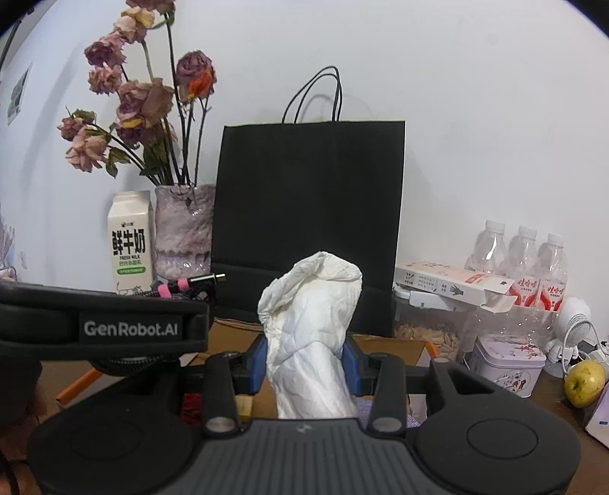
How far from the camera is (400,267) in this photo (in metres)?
0.349

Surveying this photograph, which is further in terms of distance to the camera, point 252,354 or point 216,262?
point 216,262

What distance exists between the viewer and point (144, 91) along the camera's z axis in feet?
0.858

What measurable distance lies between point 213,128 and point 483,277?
510 mm

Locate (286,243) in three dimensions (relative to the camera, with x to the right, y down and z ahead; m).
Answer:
(-0.025, -0.039, 0.359)

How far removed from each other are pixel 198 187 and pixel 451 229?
1.269ft

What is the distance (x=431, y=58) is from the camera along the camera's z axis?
13.01 inches

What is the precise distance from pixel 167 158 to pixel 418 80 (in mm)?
416

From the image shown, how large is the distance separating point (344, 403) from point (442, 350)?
0.288 m

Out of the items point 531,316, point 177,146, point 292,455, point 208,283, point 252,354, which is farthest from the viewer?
point 177,146

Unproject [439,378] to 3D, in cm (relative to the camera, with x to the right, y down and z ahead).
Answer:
(4.1, 3.1, 7.5)

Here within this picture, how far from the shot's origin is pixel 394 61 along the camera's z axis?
1.151ft

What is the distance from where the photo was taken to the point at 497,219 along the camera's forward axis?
0.368 meters

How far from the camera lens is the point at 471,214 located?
1.249 ft

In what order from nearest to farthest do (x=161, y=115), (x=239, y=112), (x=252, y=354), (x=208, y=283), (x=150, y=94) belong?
1. (x=252, y=354)
2. (x=208, y=283)
3. (x=150, y=94)
4. (x=161, y=115)
5. (x=239, y=112)

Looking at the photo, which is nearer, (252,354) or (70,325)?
(70,325)

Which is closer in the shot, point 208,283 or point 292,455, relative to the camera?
point 292,455

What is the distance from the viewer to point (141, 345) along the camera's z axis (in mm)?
76

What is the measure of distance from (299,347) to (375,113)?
0.407 m

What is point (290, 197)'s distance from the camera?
345 millimetres

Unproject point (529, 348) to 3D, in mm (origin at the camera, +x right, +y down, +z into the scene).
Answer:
(316, 104, 296)

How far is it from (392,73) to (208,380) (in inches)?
19.18

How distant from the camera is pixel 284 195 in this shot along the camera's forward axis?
0.347m
